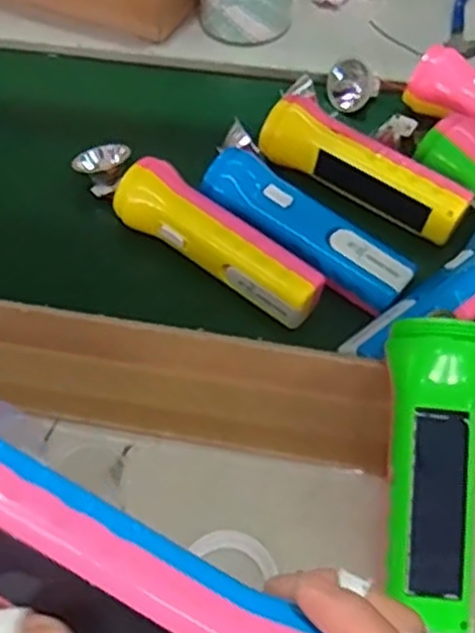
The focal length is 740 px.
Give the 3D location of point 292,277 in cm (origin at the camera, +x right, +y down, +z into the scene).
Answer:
(3.5, -2.5, 48.4)

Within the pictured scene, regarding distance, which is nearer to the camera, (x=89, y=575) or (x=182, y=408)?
(x=89, y=575)

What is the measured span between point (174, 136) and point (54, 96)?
0.11 meters

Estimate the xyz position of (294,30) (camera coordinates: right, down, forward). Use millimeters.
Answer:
(52, -263, 690)

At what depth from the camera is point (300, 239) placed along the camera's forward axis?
0.51 meters

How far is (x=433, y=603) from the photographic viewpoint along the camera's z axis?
1.207ft

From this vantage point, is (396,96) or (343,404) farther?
(396,96)

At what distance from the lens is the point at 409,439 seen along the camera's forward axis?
1.258 ft

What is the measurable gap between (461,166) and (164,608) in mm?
423

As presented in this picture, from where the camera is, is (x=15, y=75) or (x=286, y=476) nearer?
(x=286, y=476)

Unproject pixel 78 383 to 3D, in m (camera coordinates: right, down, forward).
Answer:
(-0.102, 0.043, 0.465)

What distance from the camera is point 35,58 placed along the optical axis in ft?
2.18

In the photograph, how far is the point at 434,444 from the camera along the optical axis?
38.8cm

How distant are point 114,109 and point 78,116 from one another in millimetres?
33

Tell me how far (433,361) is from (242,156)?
219 millimetres

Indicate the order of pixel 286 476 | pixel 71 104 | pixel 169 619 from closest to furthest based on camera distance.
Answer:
pixel 169 619 < pixel 286 476 < pixel 71 104

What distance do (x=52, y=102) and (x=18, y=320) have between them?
10.38 inches

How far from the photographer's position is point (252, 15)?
2.151 feet

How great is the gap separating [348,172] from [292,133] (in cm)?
5.1

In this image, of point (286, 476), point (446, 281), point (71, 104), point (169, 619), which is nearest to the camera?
point (169, 619)

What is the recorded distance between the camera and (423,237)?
0.55 metres

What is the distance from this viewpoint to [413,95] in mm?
609

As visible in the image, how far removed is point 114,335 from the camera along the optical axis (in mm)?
441
